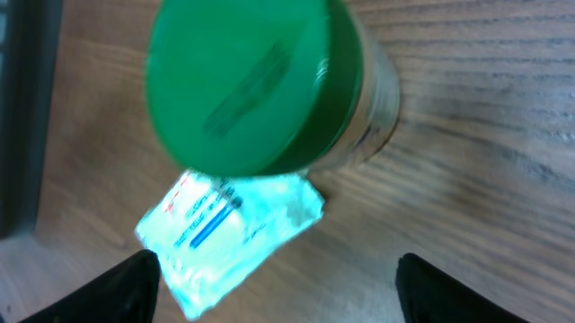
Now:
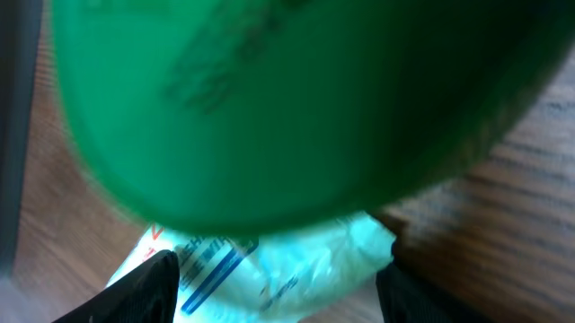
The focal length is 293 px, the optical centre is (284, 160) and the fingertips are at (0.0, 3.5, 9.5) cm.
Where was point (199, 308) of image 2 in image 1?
[202, 242]
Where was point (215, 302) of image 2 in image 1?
[212, 238]
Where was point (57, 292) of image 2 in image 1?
[79, 246]
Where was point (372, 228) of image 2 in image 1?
[314, 196]
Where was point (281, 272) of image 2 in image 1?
[256, 218]
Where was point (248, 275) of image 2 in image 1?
[235, 221]
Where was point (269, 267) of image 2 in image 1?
[249, 215]
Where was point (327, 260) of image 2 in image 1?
[284, 213]
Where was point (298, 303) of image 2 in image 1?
[265, 239]
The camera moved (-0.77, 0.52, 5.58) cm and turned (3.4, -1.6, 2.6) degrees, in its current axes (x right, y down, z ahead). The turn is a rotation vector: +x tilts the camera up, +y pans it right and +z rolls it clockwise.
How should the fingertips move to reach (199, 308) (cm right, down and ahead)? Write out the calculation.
Same point in image 1: (202, 242)
Lens distortion: small
With the camera's turn undone = (202, 242) rotated by (-3.4, 1.6, -2.6) degrees = (214, 264)
Disparity in y = 264 - 308 = -44 px
Pixels from centre = 264 - 160 = 104 px
Depth = (focal length · move down - pixels from centre · move ahead) / disparity = (293 · 0.52 - 104 · 5.58) / (-44) = (152.36 - 580.32) / (-44) = -427.96 / (-44) = 9.7 cm
Right of the camera = (x - centre x) · depth / focal length = (199 - 284) · 9.7 / 293 = -2.8 cm
Down from the camera = (y - centre y) · depth / focal length = (308 - 160) · 9.7 / 293 = 4.9 cm
From the fingertips = (right, down, depth) - fingertips = (-2.8, 4.9, 9.7) - (0.0, 3.5, 9.5) = (-2.8, 1.4, 0.2) cm
Between the fingers? maybe
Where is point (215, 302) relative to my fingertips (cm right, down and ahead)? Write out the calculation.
Same point in image 1: (212, 238)
Lens distortion: small
With the camera's turn undone = (212, 238) rotated by (-3.4, 1.6, -2.6) degrees = (223, 259)
Disparity in y = 259 - 302 = -43 px
Pixels from centre = 259 - 160 = 99 px
Depth = (focal length · move down - pixels from centre · move ahead) / disparity = (293 · 0.52 - 99 · 5.58) / (-43) = (152.36 - 552.42) / (-43) = -400.06 / (-43) = 9.3 cm
Right of the camera = (x - centre x) · depth / focal length = (215 - 284) · 9.3 / 293 = -2.2 cm
Down from the camera = (y - centre y) · depth / focal length = (302 - 160) · 9.3 / 293 = 4.5 cm
From the fingertips = (right, down, depth) - fingertips = (-2.2, 4.5, 9.3) - (0.0, 3.5, 9.5) = (-2.2, 1.0, -0.2) cm
Between the fingers? maybe
